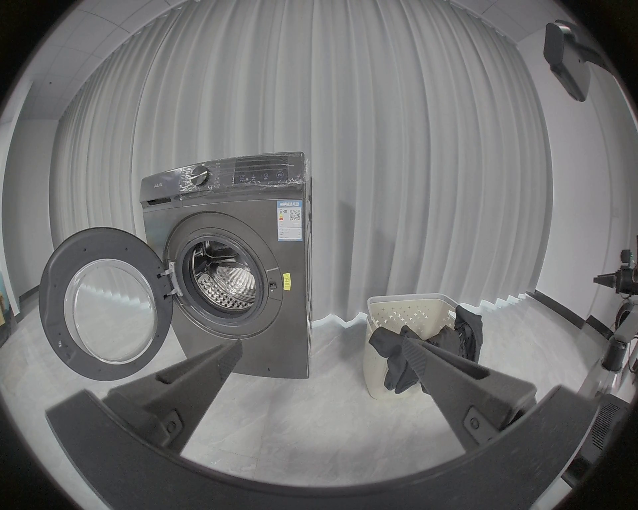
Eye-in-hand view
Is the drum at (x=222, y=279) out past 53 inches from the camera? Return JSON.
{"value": false}
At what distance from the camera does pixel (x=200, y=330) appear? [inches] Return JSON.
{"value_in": 22.6}
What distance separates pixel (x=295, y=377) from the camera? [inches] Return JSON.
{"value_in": 25.3}
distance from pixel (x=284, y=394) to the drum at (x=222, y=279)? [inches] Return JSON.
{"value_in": 24.2}
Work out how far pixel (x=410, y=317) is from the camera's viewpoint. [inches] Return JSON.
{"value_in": 27.5}
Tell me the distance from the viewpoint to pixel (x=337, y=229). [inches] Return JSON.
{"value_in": 37.6}
